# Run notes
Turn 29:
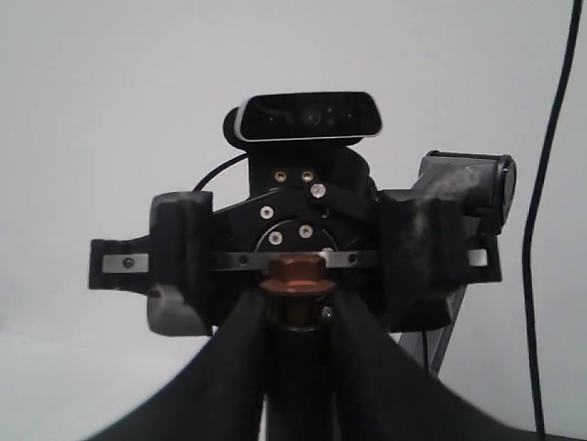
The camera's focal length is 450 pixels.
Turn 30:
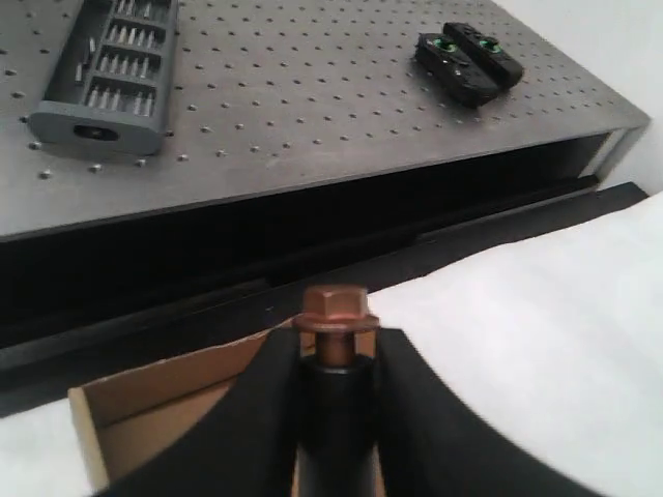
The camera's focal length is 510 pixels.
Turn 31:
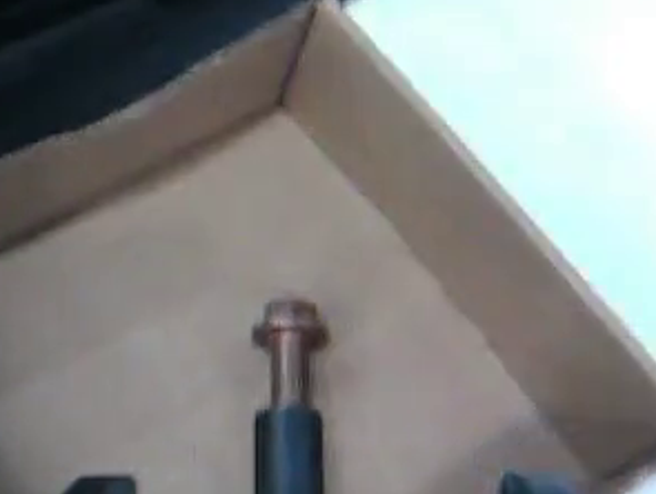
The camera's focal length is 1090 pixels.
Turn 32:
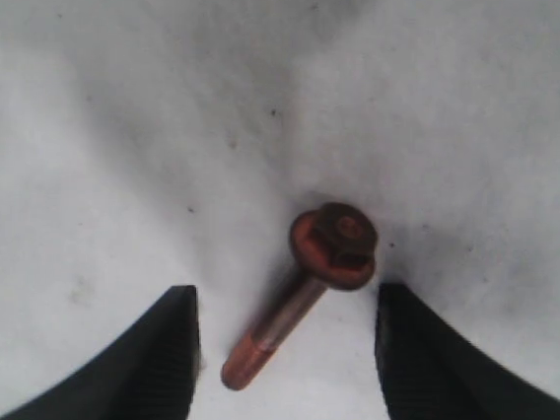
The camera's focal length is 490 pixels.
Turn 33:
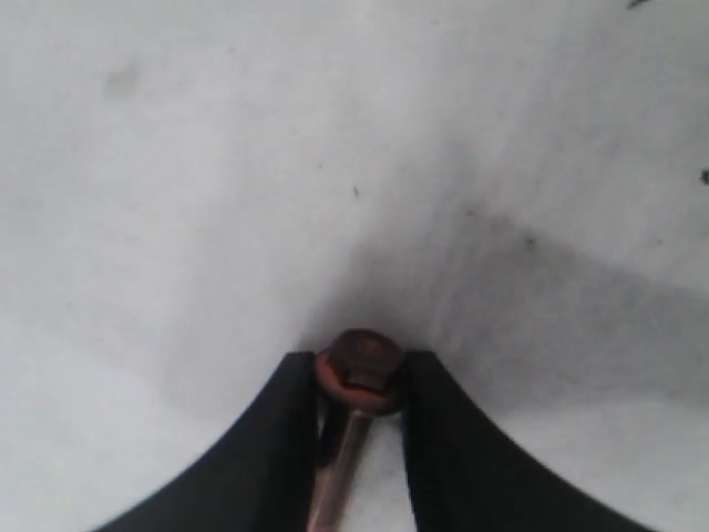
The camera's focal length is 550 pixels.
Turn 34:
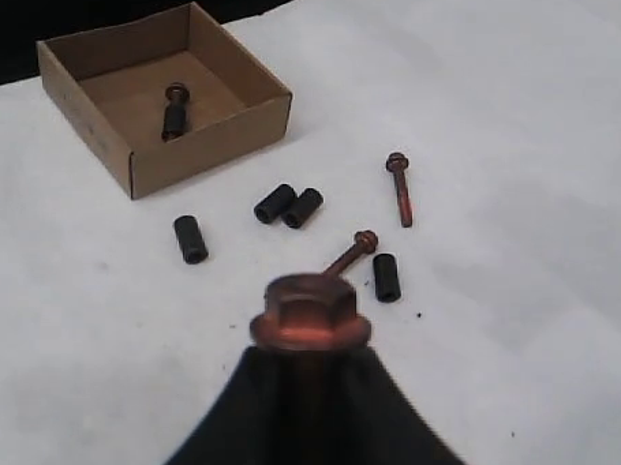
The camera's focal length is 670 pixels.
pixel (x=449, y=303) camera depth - 20 inches
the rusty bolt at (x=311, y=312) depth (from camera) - 4 inches
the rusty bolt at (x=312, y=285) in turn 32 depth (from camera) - 5 inches
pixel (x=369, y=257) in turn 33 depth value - 4 inches
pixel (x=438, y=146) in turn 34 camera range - 25 inches
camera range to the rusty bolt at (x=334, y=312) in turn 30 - 4 inches
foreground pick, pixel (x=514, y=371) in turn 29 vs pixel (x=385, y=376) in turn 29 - pixel (x=385, y=376) in turn 29
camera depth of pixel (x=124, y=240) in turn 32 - 6 inches
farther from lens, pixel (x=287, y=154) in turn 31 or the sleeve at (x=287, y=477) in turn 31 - pixel (x=287, y=154) in turn 31
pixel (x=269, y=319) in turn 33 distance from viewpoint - 5 inches
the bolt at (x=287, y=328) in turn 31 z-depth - 12 inches
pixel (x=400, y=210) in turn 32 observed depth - 5 inches
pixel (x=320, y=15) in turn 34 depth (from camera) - 30 inches
